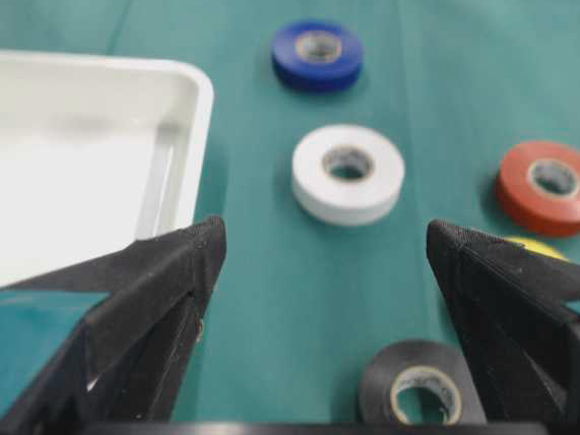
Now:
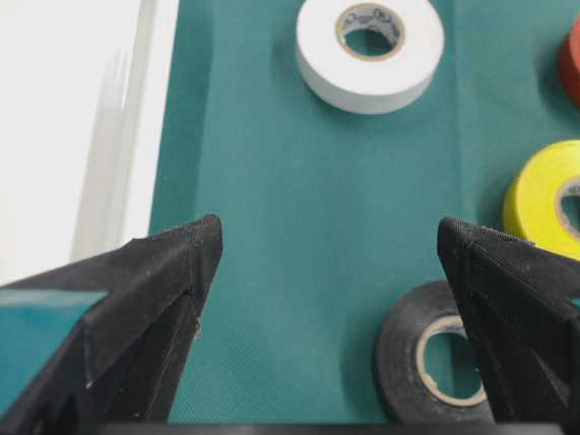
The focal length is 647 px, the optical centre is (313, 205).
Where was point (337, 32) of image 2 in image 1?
[323, 164]
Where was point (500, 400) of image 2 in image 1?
on the gripper
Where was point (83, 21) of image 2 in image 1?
[129, 159]
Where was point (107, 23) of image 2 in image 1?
[147, 161]
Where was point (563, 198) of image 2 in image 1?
hidden
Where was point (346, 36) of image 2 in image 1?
[330, 167]
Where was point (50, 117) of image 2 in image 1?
[101, 225]
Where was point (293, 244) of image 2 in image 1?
[290, 319]
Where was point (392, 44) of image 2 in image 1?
[365, 173]
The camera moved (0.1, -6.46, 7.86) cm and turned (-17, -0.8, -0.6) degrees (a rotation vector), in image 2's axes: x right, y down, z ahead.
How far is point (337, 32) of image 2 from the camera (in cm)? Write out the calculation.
In image 1: (323, 164)
Lens distortion: small
Without the rotation = (323, 164) rotated by (17, 0.8, 0.6) degrees = (335, -38)
Shift in y = -38 - 32 = -70 px
Pixels from centre = -38 - 205 = -243 px
Depth = (focal length × move down - pixels from centre × move ahead) / shift = (647 × (-6.46) - (-243) × 7.86) / (-70) = (-4179.62 - (-1909.98)) / (-70) = -2269.64 / (-70) = 32.4 cm
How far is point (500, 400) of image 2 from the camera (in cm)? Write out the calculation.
In image 1: it moves with the camera, so can't triangulate
Depth by eye ≈ 12.5 cm
